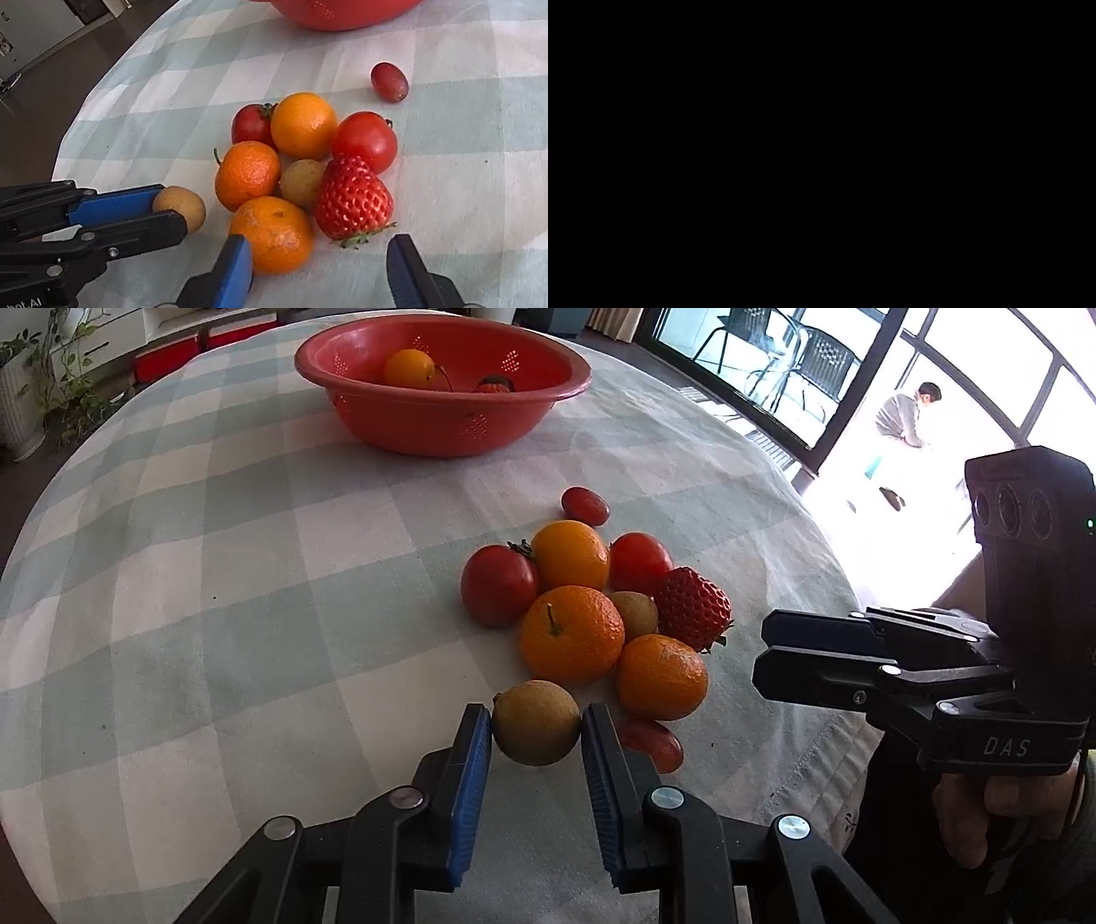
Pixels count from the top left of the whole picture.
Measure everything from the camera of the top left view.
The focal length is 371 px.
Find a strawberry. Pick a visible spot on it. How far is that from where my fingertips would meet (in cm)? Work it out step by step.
Where the fingertips would meet: pixel (318, 252), depth ≈ 12.9 cm
Strawberry: pixel (353, 199), depth ≈ 14.6 cm
Ahead = object depth − fingertip depth = 14.6 − 12.9 = 1.7 cm
Right of the fingertips ≈ 1.4 cm
Down from the fingertips ≈ -1.7 cm
Total distance = √(ahead² + right² + down²) = √(1.7² + 1.4² + (-1.7)²) = 2.8 cm
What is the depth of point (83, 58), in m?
2.464
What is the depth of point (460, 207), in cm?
15.7
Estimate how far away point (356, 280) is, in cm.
15.5
